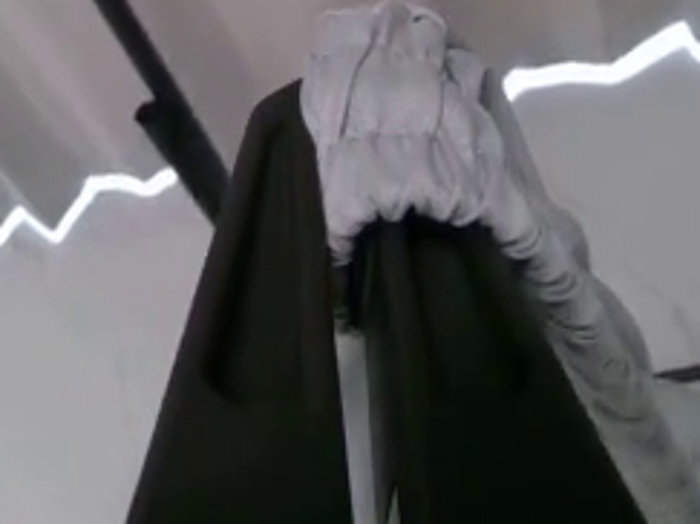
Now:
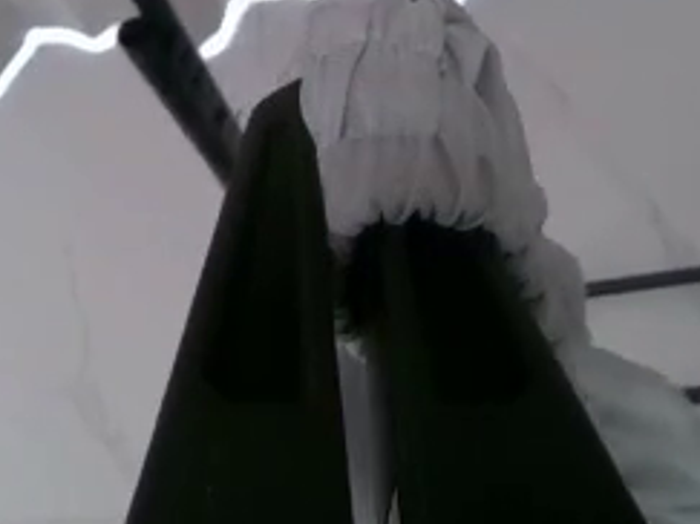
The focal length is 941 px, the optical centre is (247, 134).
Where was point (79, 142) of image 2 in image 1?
[131, 279]
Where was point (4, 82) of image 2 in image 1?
[64, 227]
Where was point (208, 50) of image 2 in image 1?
hidden
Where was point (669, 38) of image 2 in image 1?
[682, 156]
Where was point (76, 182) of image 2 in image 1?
[128, 316]
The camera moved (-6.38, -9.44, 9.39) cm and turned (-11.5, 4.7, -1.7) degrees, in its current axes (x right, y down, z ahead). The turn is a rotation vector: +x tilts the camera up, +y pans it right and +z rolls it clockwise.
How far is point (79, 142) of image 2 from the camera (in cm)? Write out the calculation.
In image 1: (131, 279)
Lens distortion: small
Without the rotation = (131, 279) rotated by (11.5, -4.7, 1.7) degrees = (52, 85)
Disparity in y = 85 - 142 = -57 px
Pixels from centre = 85 - 134 = -49 px
Depth = (focal length * move down - pixels from centre * move ahead) / disparity = (941 * (-9.44) - (-49) * 9.39) / (-57) = (-8883.04 - (-460.11)) / (-57) = -8422.93 / (-57) = 147.8 cm
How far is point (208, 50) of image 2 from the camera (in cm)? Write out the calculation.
In image 1: hidden, so can't triangulate
Depth by eye: about 151.4 cm
